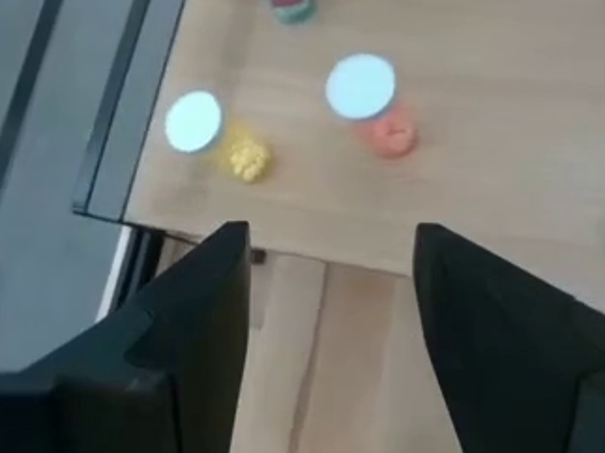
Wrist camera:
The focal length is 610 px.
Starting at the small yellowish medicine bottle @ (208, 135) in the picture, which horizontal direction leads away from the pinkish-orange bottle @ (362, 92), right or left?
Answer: left
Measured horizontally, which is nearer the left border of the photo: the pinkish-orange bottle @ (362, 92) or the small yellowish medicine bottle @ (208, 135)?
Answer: the small yellowish medicine bottle
